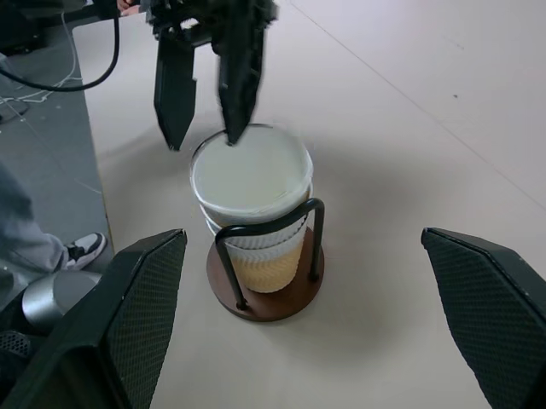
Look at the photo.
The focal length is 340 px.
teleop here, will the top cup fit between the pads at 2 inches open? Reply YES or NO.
NO
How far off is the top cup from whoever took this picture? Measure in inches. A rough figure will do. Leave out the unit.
8
